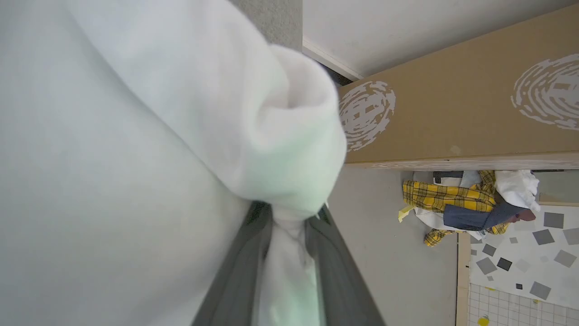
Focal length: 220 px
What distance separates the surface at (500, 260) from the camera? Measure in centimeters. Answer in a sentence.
I'd say 135.6 cm.
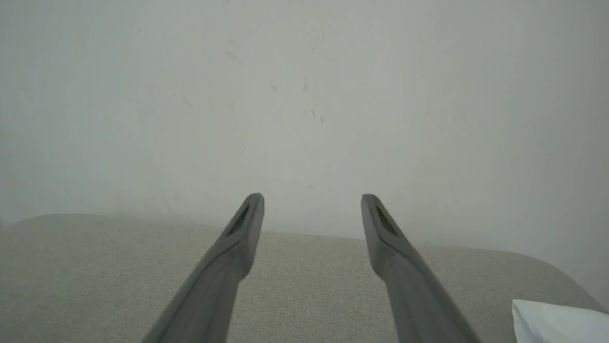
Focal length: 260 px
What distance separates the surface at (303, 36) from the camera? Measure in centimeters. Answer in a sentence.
I'd say 45.0 cm.
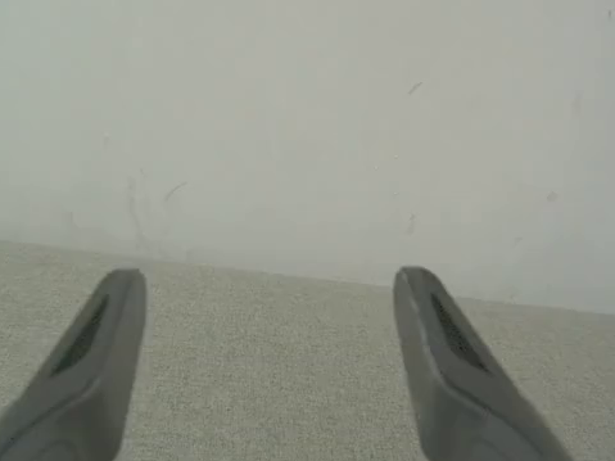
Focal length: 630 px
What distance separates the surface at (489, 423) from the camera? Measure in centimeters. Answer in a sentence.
I'd say 7.2 cm.
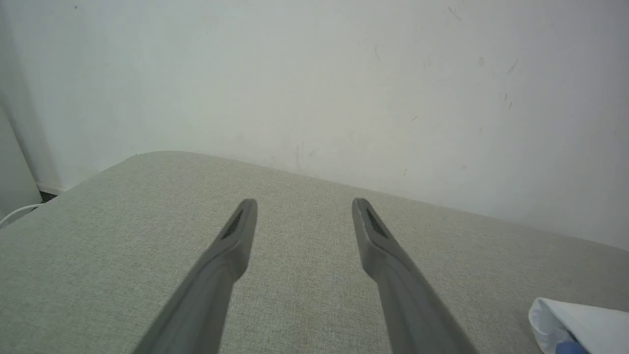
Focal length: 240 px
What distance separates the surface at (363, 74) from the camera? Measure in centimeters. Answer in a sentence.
I'd say 48.2 cm.
